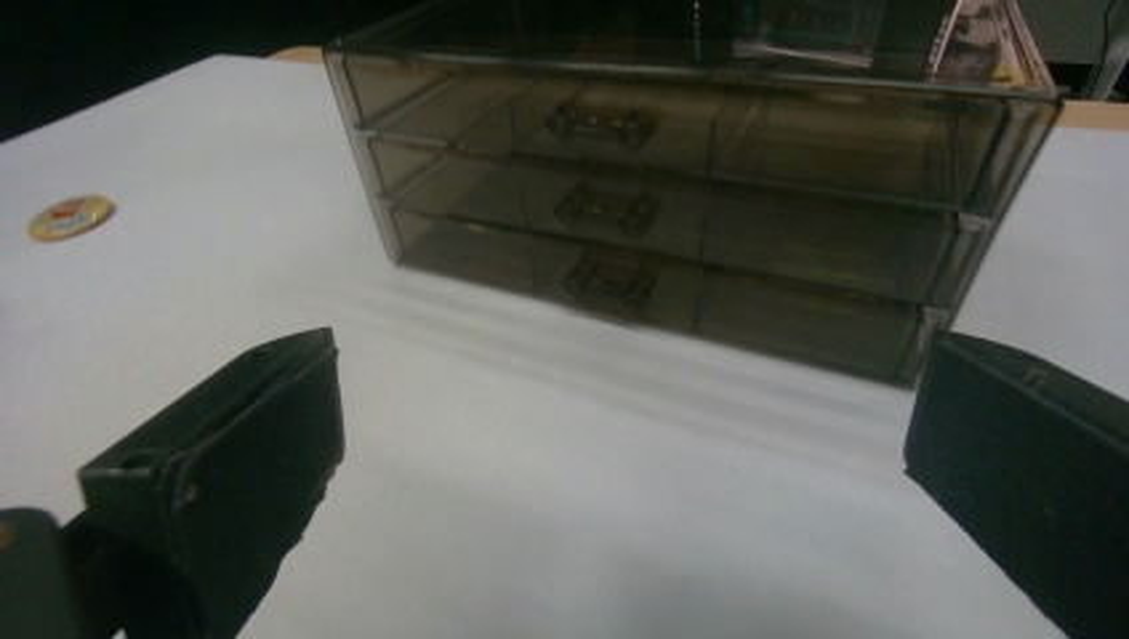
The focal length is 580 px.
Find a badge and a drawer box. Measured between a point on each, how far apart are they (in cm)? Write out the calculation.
Badge: pixel (70, 214), depth ~ 34.8 cm
Drawer box: pixel (680, 201), depth ~ 19.8 cm
Offset across the image ~ 33.9 cm
Depth offset = 34.8 - 19.8 = 15.0 cm
Distance = sqrt(offset across the image**2 + depth offset**2) = sqrt(33.9**2 + 15.0**2) = 37.1 cm
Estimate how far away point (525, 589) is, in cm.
16.4
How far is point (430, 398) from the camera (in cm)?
22.1
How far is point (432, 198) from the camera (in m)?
0.247
